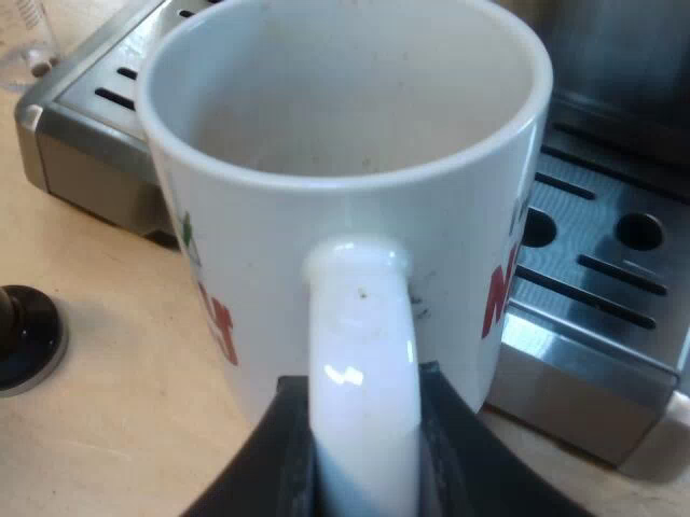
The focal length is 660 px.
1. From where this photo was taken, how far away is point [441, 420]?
8.8 centimeters
